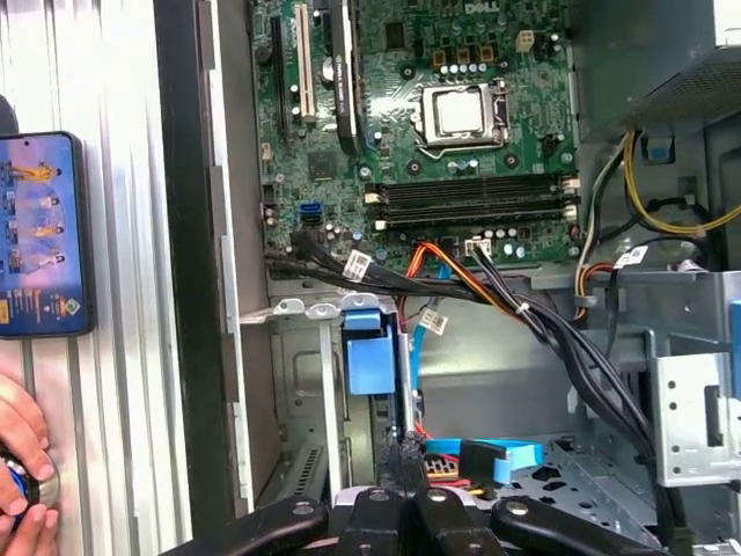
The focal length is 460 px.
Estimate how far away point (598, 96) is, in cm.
33.1
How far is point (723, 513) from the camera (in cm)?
22.0
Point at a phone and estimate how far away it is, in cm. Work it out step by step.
Pixel: (44, 249)
Opposite edges: (47, 133), (47, 336)
Size in the image = 336 − 133 = 203 px
Real size ≈ 16.4 cm
Distance from the camera = focal length × real size / size in the image = 460 × 16.4 / 203 = 37.2 cm
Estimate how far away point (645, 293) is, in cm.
26.9
